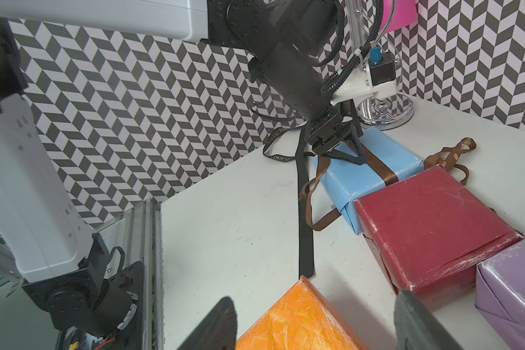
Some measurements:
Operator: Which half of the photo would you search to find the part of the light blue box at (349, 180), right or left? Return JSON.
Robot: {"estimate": "right"}
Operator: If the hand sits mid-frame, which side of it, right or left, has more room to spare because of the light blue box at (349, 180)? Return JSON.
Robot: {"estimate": "left"}
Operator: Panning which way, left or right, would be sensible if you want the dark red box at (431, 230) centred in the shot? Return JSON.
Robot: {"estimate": "right"}
